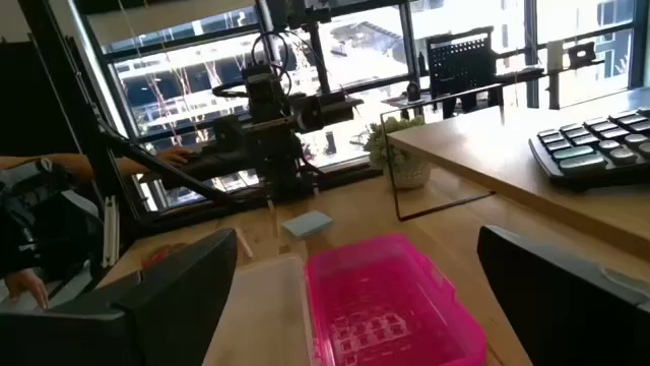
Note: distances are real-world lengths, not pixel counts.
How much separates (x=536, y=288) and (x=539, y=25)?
4.037 metres

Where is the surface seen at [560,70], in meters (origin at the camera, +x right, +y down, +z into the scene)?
(1.871, -0.934, 2.678)

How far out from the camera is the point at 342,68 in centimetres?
311.4

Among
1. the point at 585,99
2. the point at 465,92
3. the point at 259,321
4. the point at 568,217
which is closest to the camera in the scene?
the point at 568,217

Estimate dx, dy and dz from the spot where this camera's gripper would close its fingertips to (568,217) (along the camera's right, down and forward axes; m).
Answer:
(0.134, 0.001, 0.091)

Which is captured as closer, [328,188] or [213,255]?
[213,255]

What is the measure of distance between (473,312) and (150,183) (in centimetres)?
83.0

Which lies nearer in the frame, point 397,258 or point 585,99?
point 397,258

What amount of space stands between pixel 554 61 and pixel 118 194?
10.433 feet

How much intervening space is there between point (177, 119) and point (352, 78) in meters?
1.645

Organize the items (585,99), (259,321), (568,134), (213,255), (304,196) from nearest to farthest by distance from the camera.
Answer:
(213,255) < (568,134) < (259,321) < (304,196) < (585,99)

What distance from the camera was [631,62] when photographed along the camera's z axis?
3407 millimetres

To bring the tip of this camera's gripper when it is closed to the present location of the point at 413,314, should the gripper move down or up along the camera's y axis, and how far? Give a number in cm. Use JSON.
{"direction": "down", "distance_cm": 11.5}

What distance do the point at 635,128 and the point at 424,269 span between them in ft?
0.763

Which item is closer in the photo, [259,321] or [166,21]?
[259,321]

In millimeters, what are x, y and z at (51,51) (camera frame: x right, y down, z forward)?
(-533, -255, 625)

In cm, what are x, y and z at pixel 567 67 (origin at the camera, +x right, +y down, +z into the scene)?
(192.3, -95.6, 266.9)

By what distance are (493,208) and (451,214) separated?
65 millimetres

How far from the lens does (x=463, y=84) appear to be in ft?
8.498

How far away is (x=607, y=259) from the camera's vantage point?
1.209 feet

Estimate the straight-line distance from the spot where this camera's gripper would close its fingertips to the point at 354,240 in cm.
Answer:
43.3

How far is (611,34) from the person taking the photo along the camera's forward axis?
10.844 feet

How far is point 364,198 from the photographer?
0.702m

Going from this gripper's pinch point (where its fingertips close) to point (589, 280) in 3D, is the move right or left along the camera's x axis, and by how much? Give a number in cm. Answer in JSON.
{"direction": "right", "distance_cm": 4.3}

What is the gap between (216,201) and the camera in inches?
31.44

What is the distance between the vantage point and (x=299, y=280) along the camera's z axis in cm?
43.7

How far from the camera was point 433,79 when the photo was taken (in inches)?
101.01
